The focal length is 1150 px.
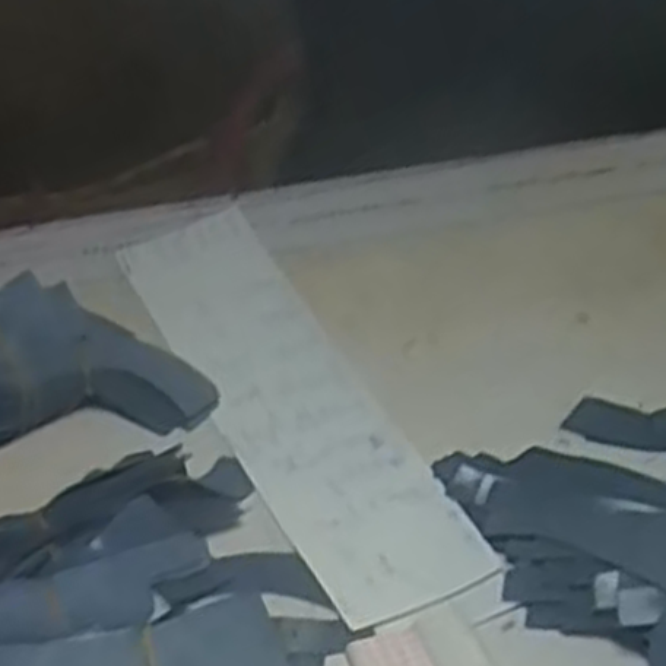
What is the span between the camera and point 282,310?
0.729 meters

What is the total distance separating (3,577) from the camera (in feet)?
1.776

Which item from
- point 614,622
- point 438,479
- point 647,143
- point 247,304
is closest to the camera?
point 614,622

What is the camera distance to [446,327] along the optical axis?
0.722 metres

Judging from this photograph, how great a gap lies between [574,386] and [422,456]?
0.106 metres

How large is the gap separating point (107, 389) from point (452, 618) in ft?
0.750

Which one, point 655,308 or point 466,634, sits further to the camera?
point 655,308

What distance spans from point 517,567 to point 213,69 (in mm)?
1421

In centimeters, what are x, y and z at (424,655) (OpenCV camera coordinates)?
(4.5, 15.7, 56.0)

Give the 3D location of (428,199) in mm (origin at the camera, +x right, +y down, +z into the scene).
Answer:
(62, -88, 810)

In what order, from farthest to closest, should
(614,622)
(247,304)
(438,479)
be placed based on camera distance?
(247,304), (438,479), (614,622)

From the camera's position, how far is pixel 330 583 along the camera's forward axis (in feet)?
1.934

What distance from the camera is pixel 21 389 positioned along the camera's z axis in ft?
1.999

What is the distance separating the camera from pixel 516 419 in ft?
2.214

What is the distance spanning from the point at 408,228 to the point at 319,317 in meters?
0.106

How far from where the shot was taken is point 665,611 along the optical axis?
54.8cm

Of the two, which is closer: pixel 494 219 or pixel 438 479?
pixel 438 479

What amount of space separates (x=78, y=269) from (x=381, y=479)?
0.825 feet

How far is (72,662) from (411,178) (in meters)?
0.438

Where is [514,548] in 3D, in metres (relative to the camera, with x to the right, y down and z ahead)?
(0.092, 0.111, 0.598)

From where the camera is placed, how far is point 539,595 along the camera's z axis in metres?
0.582

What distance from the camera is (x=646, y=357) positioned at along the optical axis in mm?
722
